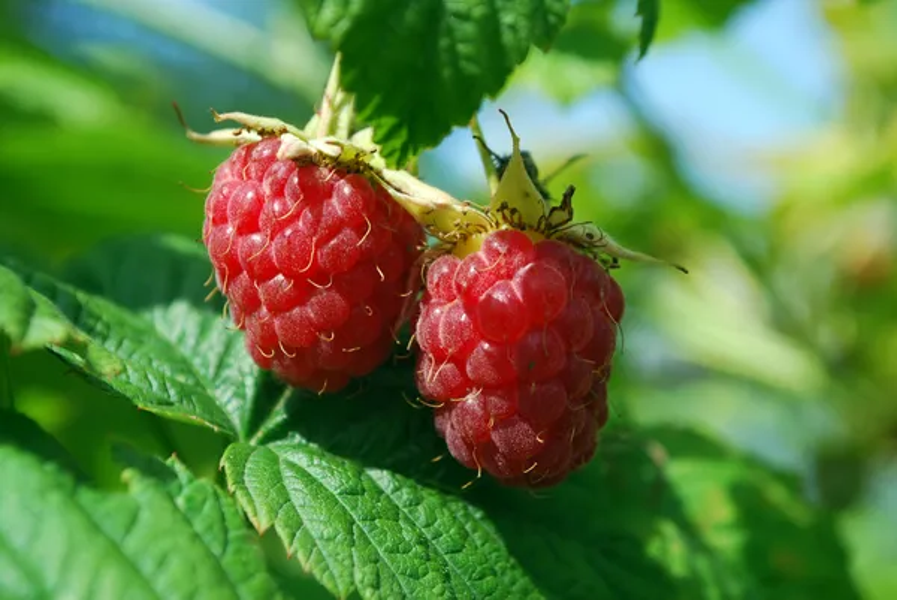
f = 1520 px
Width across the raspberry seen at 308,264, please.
0.017m
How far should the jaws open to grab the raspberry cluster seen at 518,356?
0.016m
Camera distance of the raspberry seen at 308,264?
0.126m
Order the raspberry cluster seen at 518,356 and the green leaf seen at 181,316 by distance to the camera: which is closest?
the raspberry cluster
